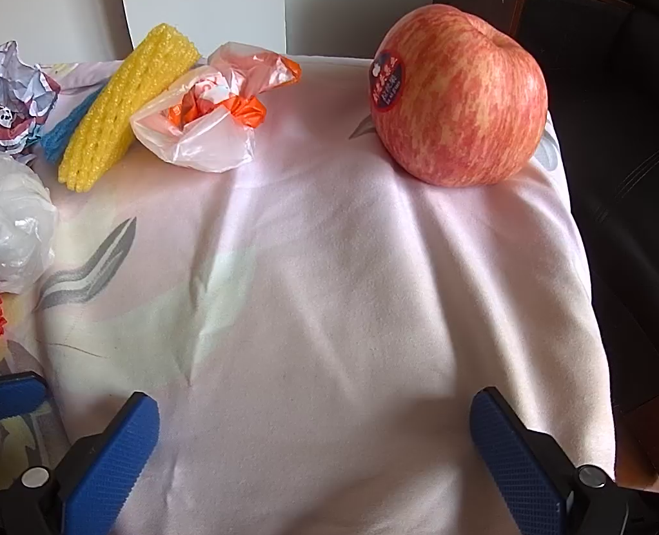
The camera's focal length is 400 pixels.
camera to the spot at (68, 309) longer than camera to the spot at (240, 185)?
no
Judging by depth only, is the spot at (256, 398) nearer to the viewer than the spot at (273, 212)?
yes
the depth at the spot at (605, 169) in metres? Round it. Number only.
0.45
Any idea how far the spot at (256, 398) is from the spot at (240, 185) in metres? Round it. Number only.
0.09
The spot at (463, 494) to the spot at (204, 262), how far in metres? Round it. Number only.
0.12
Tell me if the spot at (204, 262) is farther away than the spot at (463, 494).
yes
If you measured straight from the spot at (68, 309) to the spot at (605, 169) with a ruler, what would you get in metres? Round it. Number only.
0.60
